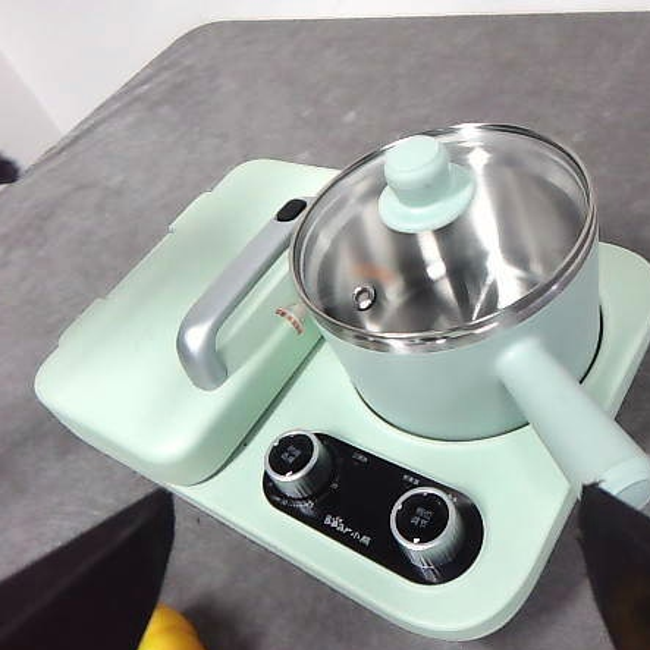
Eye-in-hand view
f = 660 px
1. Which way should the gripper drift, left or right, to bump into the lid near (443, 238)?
right
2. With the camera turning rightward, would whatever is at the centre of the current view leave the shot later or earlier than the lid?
earlier
